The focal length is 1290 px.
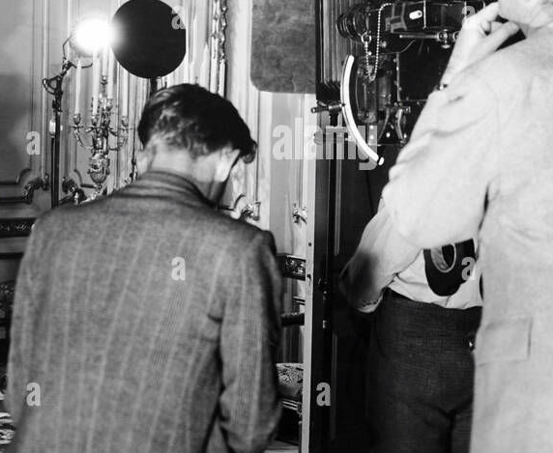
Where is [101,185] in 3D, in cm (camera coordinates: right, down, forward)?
(-96, -22, 708)

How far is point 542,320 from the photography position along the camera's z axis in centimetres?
198

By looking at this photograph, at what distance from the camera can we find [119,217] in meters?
2.15

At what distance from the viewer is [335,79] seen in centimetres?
397

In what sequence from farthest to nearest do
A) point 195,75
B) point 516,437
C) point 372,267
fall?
1. point 195,75
2. point 372,267
3. point 516,437

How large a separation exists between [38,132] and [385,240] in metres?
4.93

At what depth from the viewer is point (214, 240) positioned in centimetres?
212

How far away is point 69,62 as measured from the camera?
688cm

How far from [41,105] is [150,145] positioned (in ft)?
17.1

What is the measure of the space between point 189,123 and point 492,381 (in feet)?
2.20

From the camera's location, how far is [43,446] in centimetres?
218

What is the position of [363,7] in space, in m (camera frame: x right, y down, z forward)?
(0.22, -0.56, 3.24)

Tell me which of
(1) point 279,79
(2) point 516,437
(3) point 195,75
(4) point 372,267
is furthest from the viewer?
(3) point 195,75

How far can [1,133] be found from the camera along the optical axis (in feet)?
23.7

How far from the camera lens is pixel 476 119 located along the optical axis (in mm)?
1993

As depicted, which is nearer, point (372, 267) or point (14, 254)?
point (372, 267)

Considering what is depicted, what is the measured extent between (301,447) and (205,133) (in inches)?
85.6

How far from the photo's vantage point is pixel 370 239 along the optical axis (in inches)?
108

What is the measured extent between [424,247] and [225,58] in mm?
4101

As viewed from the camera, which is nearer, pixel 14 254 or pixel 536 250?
pixel 536 250

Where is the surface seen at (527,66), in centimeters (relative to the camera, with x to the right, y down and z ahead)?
(39, -25, 199)

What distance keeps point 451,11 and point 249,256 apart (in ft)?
3.19

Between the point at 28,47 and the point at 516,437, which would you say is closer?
the point at 516,437
